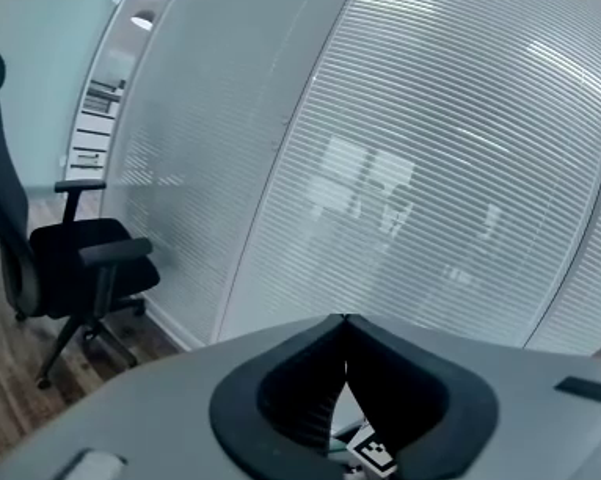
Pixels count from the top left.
The surface at (275, 209) has a depth from the camera of 34.0 inches.
The estimated depth of the surface at (187, 112) from the camera is 37.9 inches.
The estimated depth of the surface at (495, 245) from the camera is 23.7 inches.
Seen from the camera, of the surface at (463, 242) and the surface at (190, 330) the further one is the surface at (190, 330).
The z-distance from the camera to the surface at (545, 221) is 20.5 inches.
